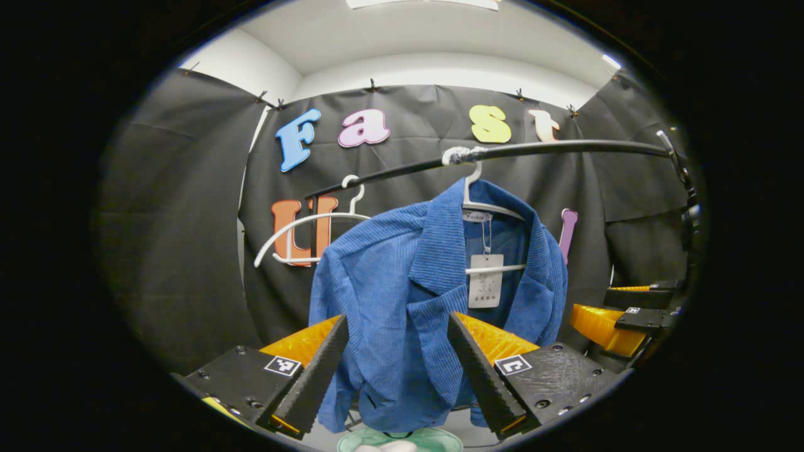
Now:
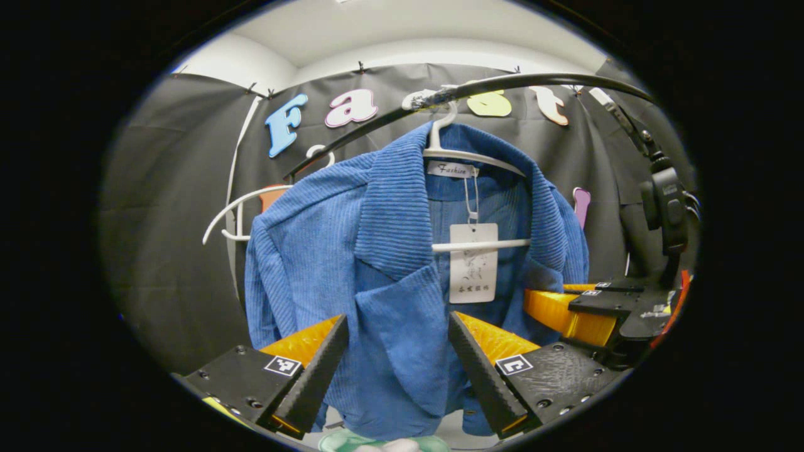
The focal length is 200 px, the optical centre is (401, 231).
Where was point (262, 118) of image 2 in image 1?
[273, 130]
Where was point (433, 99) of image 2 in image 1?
[466, 158]
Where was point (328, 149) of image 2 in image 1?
[361, 181]
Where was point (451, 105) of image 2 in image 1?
[478, 164]
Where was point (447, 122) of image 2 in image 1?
[474, 179]
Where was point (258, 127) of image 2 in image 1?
[268, 138]
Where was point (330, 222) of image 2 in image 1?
[396, 255]
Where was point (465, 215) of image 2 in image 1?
[481, 248]
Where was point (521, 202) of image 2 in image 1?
[520, 238]
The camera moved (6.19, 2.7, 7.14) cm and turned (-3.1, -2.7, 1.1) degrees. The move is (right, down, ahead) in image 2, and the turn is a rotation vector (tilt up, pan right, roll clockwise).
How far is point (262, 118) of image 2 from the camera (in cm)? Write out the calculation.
Match in image 1: (273, 130)
Lens distortion: too large to triangulate
Depth ≈ 63.2 cm
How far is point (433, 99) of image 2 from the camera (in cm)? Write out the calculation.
Match in image 1: (466, 158)
Lens distortion: too large to triangulate
Depth ≈ 15.8 cm
